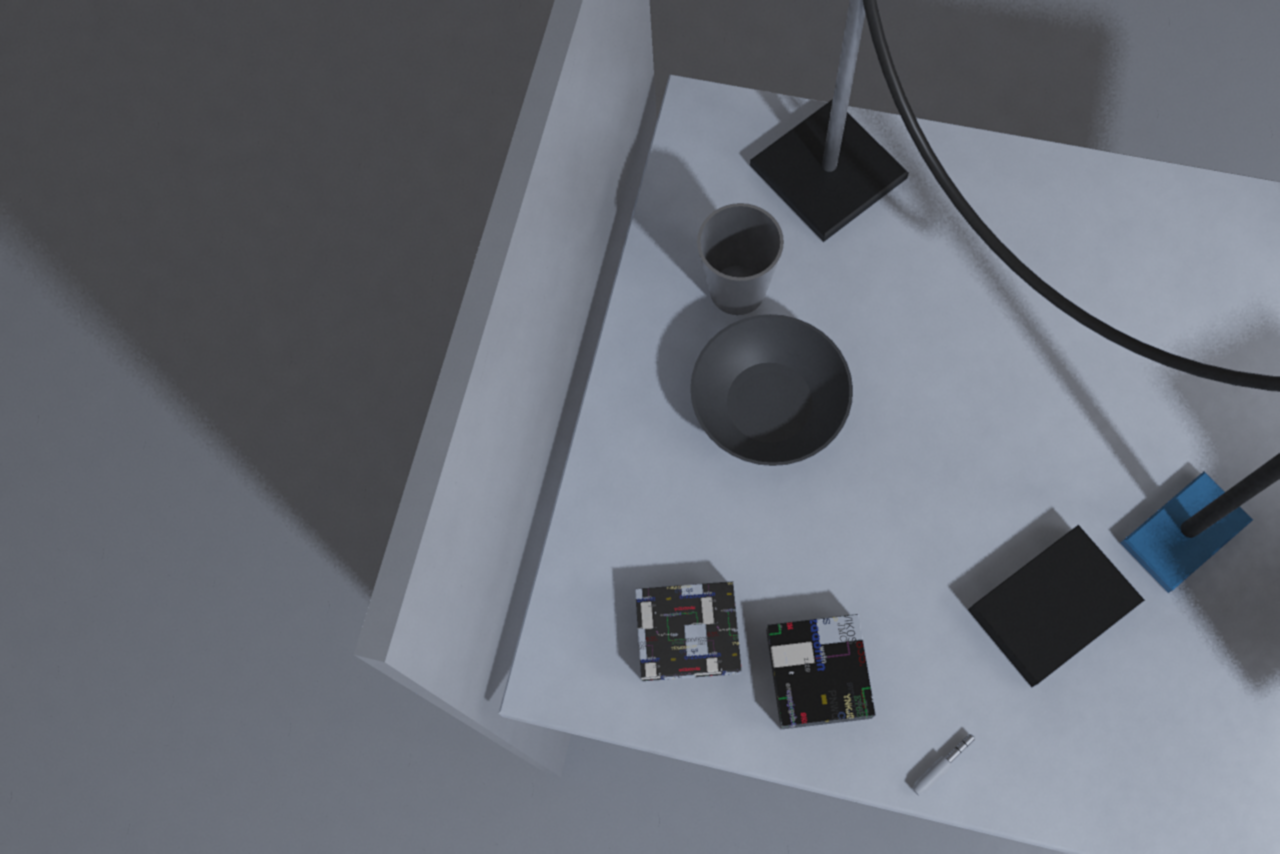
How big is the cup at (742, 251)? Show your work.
Real size ≈ 9.7 cm
Edge pixels: (731, 204), (756, 307)
Size in the image = sqrt((756 - 731)^2 + (307 - 204)^2) = 106 px
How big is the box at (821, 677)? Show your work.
Real size ≈ 8.4 cm
Edge pixels: (813, 619), (828, 723)
Size in the image = sqrt((828 - 813)^2 + (723 - 619)^2) = 105 px
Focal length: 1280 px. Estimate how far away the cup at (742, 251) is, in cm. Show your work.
Distance from the camera = focal length * real size / size in the image = 1280 * 9.7 / 106 = 117.1 cm
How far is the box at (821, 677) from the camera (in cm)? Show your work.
Distance from the camera = focal length * real size / size in the image = 1280 * 8.4 / 105 = 102.4 cm
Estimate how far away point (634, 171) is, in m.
1.302
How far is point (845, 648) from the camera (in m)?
1.049
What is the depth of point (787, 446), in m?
1.127
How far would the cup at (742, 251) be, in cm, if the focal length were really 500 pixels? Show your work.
Distance from the camera = focal length * real size / size in the image = 500 * 9.7 / 106 = 45.8 cm
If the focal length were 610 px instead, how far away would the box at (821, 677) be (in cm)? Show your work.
Distance from the camera = focal length * real size / size in the image = 610 * 8.4 / 105 = 48.8 cm
